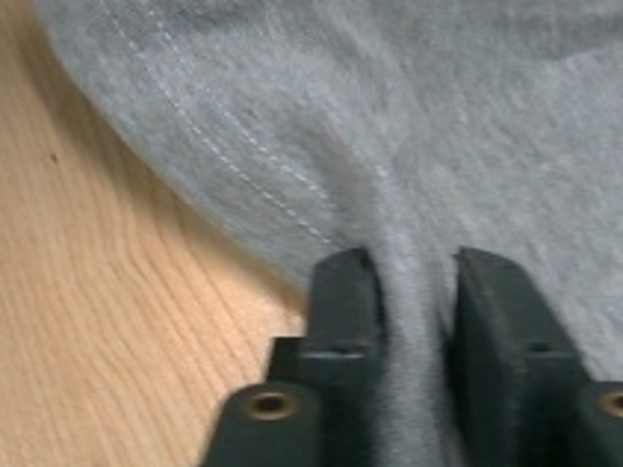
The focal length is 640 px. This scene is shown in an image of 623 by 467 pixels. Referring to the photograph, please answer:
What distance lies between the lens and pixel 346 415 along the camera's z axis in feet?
0.237

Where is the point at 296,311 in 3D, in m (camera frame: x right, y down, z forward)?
(-0.002, 0.012, 0.099)

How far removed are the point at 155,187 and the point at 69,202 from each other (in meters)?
0.017

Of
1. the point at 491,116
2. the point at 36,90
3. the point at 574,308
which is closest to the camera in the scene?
the point at 574,308

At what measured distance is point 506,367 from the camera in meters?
0.070

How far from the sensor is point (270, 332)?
0.325ft

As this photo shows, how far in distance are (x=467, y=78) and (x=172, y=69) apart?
0.181ft

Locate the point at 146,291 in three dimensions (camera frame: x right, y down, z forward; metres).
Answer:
(-0.031, 0.011, 0.123)

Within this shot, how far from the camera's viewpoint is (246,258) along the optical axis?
107 millimetres

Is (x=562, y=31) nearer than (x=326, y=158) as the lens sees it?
No

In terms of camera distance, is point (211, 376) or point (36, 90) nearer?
point (211, 376)

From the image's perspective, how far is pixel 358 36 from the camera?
0.123 metres

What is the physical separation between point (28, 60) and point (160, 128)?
6.9 cm

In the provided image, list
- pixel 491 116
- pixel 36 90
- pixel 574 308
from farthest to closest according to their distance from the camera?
1. pixel 36 90
2. pixel 491 116
3. pixel 574 308

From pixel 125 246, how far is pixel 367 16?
0.215ft

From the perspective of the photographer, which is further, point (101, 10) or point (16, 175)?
point (16, 175)

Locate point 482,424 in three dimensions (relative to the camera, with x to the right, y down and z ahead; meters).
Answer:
(0.022, 0.024, 0.078)

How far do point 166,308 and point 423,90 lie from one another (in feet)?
0.209

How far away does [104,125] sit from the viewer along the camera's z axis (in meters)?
0.143

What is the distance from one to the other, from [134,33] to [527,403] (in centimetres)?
8.6

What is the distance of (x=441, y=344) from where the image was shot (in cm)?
9.4

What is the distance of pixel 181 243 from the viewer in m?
0.125

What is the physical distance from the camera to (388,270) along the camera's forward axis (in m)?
0.097
